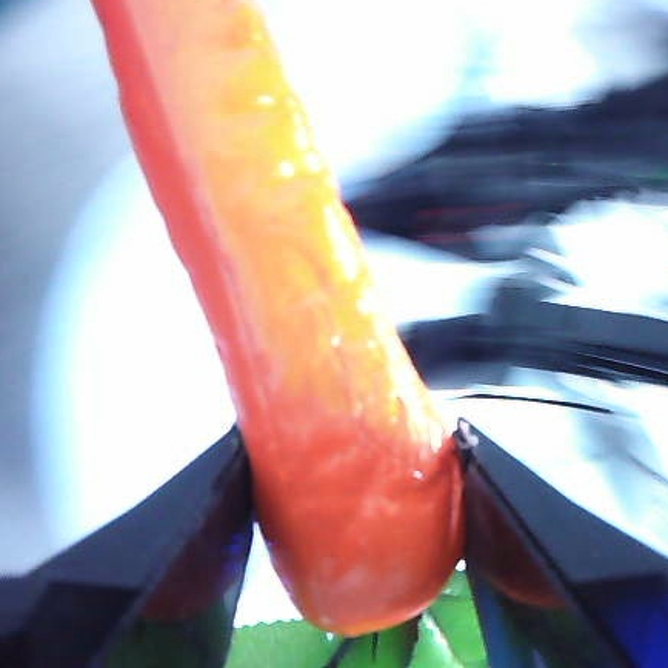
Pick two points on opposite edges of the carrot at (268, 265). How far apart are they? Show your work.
Real span ~ 3.0 cm
Endpoints: (196, 290), (360, 235)
Apparent span = sqrt((360 - 196)**2 + (290 - 235)**2) = 173 px
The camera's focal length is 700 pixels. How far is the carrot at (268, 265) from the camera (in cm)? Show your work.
Distance = focal length * real span / apparent span = 700 * 3.0 / 173 = 12.1 cm
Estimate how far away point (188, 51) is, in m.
0.124
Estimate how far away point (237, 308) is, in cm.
11.4
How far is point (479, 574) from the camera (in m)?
0.118
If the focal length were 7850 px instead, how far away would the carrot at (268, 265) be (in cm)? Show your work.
Distance = focal length * real span / apparent span = 7850 * 3.0 / 173 = 136.1 cm
